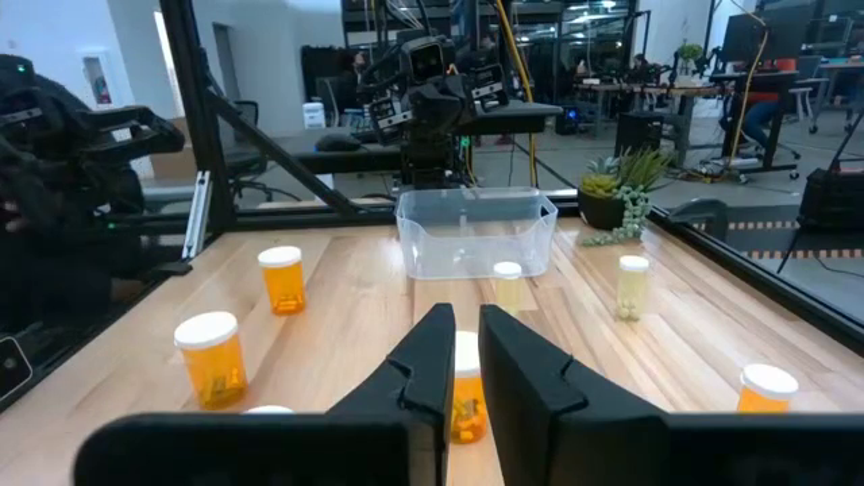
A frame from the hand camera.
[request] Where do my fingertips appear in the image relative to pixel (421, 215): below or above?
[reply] below
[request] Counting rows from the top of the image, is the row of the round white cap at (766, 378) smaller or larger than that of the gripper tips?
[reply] larger
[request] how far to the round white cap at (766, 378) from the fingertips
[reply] approx. 25.3 cm
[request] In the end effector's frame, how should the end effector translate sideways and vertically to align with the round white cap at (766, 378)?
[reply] right by 19.2 cm, down by 11.0 cm
